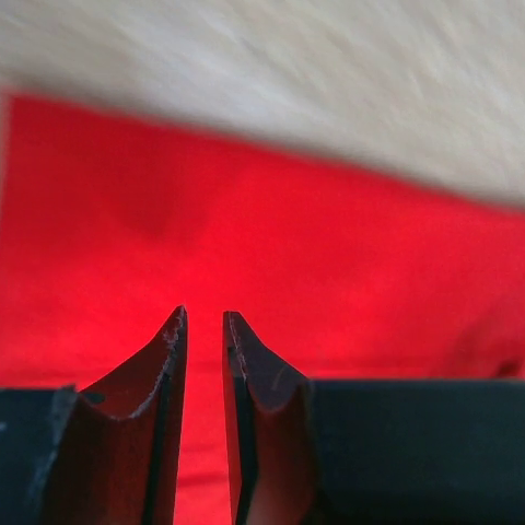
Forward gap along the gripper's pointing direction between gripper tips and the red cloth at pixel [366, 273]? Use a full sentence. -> Depth-wise, along the approach, the red cloth at pixel [366, 273] lies in front of the fingers by 6.0 cm.
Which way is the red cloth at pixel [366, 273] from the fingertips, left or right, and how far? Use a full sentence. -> In the left-right direction, the red cloth at pixel [366, 273] is displaced from the claw by 8.4 cm to the right.
